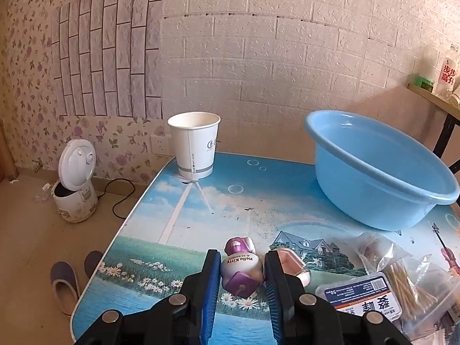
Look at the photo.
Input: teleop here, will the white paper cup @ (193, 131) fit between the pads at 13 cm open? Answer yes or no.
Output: yes
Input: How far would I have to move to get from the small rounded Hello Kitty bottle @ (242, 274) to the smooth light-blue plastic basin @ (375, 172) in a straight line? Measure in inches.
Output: about 6.6 in
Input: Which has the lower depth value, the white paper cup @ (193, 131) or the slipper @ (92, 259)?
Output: the white paper cup
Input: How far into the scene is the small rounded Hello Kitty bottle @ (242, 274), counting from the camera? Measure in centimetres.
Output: about 10.4 cm
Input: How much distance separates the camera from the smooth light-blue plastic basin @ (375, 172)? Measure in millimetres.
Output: about 190 mm
